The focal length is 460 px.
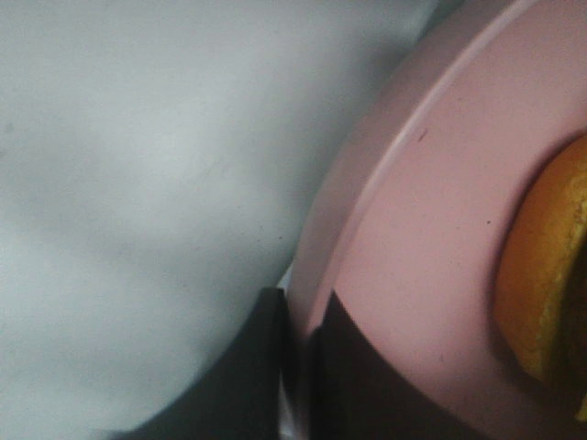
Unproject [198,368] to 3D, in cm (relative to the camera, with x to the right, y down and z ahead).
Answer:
(-5.0, 8.7, 24.0)

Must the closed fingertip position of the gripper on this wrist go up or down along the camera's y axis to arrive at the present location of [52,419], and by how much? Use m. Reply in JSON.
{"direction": "down", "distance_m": 0.069}

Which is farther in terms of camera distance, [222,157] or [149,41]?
[222,157]

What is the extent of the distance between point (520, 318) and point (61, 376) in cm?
19.2

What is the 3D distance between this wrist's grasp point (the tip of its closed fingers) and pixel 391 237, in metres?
0.03

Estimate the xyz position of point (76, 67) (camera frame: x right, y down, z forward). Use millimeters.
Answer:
(-81, -50, 172)

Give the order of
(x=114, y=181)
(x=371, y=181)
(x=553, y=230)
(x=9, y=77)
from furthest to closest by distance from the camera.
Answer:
1. (x=114, y=181)
2. (x=9, y=77)
3. (x=553, y=230)
4. (x=371, y=181)

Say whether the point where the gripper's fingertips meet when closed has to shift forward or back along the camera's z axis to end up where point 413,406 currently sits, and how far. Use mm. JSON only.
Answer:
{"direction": "back", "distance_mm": 53}

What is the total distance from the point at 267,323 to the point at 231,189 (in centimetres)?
12.9

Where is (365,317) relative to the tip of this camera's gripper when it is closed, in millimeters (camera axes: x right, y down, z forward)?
(19, 0, 3)

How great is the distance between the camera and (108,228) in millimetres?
197

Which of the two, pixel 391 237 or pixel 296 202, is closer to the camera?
pixel 391 237

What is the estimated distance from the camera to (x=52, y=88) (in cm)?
17.1

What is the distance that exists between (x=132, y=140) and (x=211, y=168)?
36 millimetres

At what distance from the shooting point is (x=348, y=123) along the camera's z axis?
0.23 metres

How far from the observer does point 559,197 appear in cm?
13.9

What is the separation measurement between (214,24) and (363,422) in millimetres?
170

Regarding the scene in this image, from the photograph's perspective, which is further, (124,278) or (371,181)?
(124,278)

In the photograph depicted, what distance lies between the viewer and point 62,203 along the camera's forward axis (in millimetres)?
186

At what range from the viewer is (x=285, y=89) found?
0.21 metres

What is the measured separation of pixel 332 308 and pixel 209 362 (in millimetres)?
162

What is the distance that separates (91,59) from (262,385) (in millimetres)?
148

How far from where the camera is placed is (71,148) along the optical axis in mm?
181

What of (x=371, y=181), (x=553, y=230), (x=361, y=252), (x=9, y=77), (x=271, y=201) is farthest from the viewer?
(x=271, y=201)

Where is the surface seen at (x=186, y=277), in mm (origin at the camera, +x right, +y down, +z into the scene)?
(-52, 37, 222)

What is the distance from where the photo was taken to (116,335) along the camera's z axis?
21.5 centimetres

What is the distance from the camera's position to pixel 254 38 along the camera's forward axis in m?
0.20
